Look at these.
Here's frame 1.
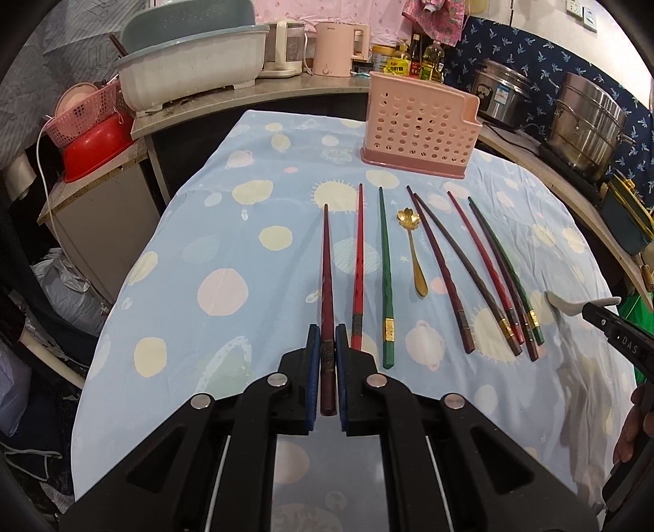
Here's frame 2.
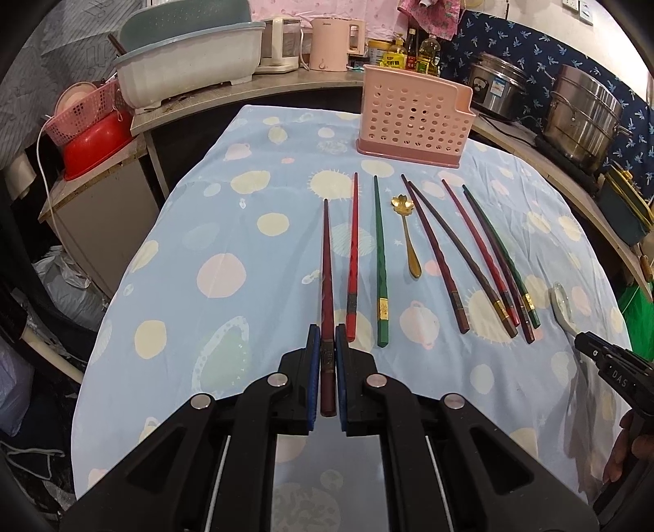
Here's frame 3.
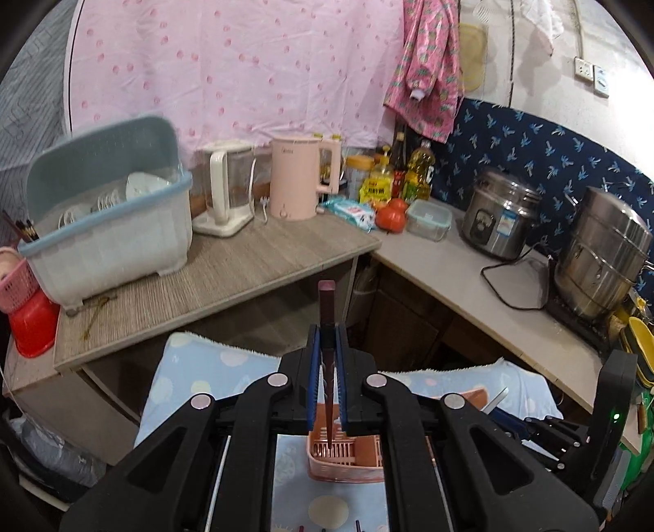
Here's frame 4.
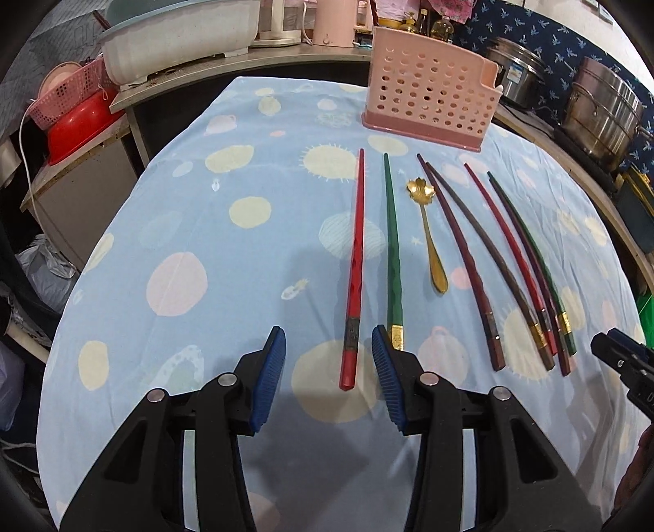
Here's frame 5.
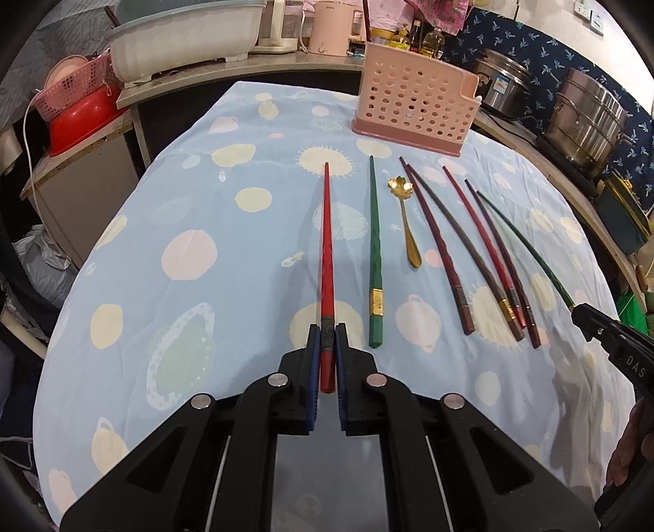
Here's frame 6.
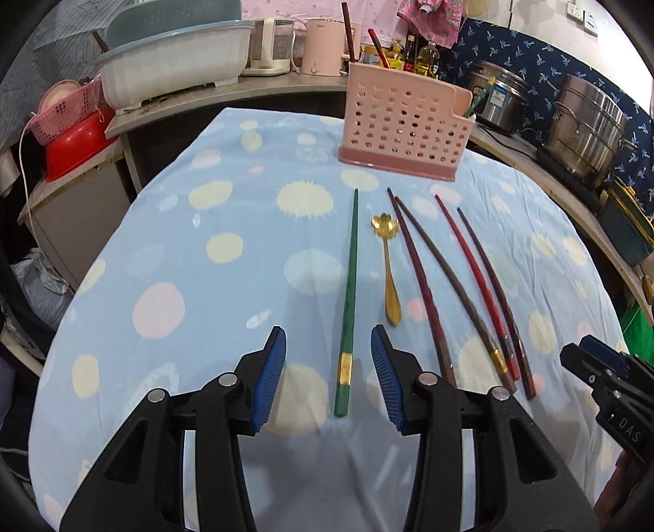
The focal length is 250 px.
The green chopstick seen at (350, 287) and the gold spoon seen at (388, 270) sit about 41mm from each other.
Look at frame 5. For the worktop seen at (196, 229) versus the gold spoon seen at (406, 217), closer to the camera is the worktop.
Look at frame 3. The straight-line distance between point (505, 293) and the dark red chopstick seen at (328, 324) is 637mm.
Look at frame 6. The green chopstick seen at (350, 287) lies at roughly 190mm from the camera.
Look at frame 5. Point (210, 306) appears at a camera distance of 147mm.
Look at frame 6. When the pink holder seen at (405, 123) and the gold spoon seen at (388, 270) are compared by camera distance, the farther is the pink holder.
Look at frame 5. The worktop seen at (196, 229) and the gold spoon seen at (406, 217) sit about 189mm from each other.
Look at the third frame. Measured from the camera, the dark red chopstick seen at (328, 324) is 122mm away.
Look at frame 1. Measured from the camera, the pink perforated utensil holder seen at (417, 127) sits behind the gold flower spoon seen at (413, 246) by 61mm.
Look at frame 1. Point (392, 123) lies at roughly 321mm from the camera.
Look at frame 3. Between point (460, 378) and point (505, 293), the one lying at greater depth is point (505, 293).
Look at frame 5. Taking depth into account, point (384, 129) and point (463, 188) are 145mm apart.
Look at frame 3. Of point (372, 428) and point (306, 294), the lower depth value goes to point (372, 428).
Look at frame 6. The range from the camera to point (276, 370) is 101mm.
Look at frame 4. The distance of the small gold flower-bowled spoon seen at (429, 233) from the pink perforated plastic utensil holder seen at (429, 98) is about 205mm.
